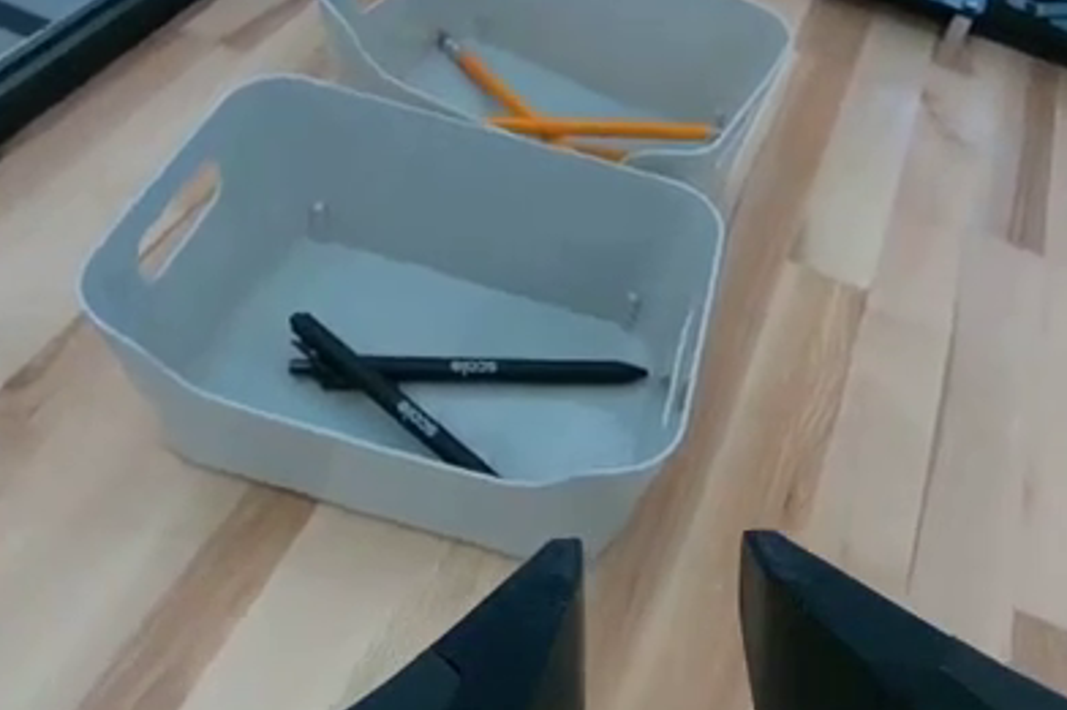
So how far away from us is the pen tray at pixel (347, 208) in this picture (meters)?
0.38
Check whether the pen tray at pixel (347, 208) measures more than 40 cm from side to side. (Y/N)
N
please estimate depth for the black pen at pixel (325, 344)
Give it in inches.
14
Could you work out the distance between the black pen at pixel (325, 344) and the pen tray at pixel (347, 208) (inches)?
3
